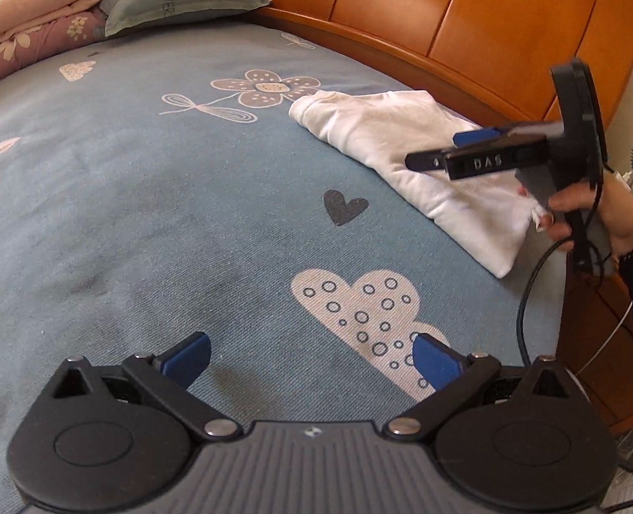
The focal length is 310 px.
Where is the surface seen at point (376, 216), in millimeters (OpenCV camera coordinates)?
(48, -32, 247)

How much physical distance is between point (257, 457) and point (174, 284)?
141 mm

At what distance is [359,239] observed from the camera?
22.7 centimetres

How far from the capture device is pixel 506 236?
245 mm

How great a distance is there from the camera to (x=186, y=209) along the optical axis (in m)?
0.208

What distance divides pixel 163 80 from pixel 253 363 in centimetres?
40.0

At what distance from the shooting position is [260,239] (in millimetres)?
207

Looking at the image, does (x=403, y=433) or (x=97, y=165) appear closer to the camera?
(x=403, y=433)

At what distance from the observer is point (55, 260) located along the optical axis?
0.502ft

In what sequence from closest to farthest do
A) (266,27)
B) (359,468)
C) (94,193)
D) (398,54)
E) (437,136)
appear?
1. (359,468)
2. (94,193)
3. (437,136)
4. (398,54)
5. (266,27)

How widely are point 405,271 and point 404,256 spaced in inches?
0.57

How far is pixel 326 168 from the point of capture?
275 millimetres

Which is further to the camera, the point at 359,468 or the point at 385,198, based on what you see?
the point at 385,198

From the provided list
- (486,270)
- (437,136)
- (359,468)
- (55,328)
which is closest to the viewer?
(359,468)

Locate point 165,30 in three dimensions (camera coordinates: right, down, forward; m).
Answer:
(-0.365, -0.557, 0.546)

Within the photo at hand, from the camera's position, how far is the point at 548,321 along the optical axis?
22.6 centimetres

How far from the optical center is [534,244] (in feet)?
0.962

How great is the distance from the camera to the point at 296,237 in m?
0.215

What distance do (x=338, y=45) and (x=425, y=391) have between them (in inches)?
28.25

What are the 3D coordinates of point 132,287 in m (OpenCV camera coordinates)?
(-0.108, 0.017, 0.161)

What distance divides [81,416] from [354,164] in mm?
285

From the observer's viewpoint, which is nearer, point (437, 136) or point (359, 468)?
point (359, 468)

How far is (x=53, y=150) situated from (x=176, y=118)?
139 millimetres
